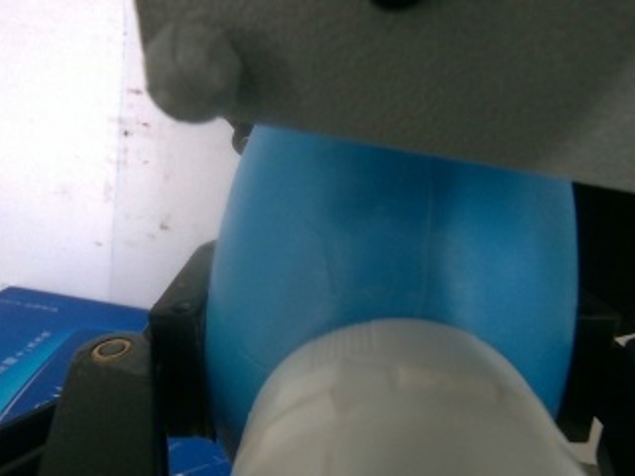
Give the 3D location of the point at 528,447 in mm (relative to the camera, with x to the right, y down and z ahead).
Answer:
(23, 23, 47)

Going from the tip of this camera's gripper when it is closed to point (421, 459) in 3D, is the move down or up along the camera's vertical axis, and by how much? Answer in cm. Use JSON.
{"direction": "down", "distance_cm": 1.6}

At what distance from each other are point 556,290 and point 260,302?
49mm

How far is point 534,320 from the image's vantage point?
0.229 ft

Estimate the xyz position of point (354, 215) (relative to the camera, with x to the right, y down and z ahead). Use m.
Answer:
(0.006, -0.004, 0.068)

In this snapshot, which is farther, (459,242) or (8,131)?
(8,131)

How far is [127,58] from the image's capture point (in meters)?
0.309

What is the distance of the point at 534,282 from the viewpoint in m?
0.070

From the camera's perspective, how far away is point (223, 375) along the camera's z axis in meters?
0.075

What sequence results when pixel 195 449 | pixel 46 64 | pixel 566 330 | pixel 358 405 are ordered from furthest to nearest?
pixel 46 64, pixel 195 449, pixel 566 330, pixel 358 405

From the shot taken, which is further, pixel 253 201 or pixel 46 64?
pixel 46 64

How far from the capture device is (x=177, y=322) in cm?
7.9

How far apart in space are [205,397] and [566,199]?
7.5 centimetres

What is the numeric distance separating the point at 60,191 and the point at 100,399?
33.2 centimetres

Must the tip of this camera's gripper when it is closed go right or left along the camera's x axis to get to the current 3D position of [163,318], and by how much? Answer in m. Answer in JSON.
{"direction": "left", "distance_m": 0.037}

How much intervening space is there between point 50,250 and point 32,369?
0.391 feet

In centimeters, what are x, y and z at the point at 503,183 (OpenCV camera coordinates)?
(3.0, -0.9, 6.9)

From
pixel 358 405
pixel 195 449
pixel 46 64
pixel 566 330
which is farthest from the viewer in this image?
pixel 46 64

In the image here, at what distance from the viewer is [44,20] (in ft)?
0.996

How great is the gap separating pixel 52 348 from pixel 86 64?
8.00 inches

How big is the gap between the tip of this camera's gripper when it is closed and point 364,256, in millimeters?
47

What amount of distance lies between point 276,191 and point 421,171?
0.078 feet

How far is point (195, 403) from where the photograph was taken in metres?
0.081

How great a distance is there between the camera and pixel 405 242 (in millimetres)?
67

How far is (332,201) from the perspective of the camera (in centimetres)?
6.9

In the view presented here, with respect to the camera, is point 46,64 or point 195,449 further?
point 46,64

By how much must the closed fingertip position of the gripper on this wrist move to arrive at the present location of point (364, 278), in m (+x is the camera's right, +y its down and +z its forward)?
(-0.002, -0.001, -0.047)
